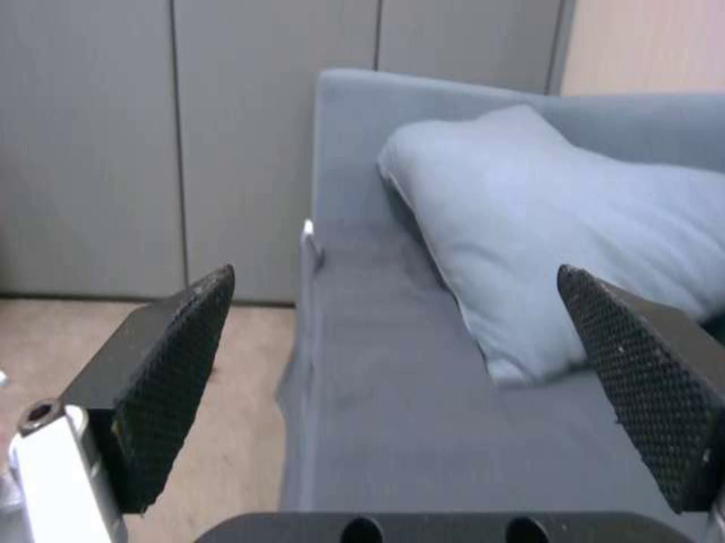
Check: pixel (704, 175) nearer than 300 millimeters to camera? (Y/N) N
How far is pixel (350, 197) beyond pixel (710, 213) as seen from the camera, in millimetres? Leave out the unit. 552
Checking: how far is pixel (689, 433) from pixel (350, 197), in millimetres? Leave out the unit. 932
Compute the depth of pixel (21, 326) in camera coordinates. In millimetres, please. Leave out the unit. 1004
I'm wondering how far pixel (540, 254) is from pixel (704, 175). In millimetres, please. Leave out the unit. 316
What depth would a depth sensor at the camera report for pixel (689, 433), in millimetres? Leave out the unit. 74
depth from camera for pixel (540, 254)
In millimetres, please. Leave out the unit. 414
